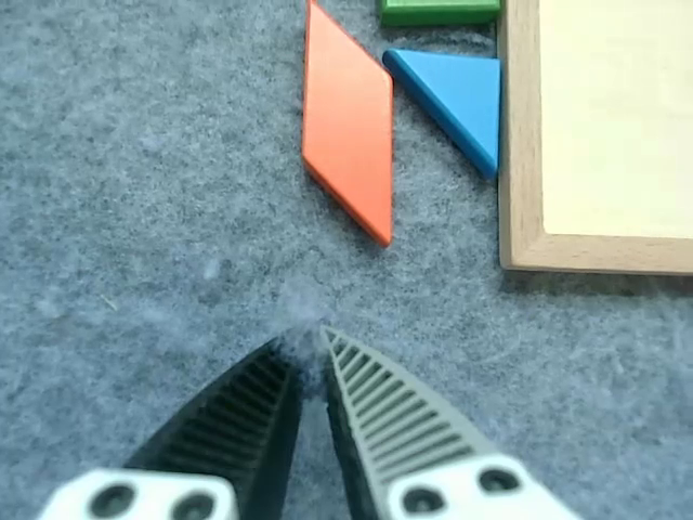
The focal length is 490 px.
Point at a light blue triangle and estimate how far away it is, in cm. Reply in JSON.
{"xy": [453, 87], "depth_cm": 13.9}
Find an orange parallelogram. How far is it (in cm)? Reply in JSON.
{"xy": [348, 96], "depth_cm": 13.7}
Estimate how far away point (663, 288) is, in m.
0.142
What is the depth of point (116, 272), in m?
0.137
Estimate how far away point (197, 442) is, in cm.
8.8
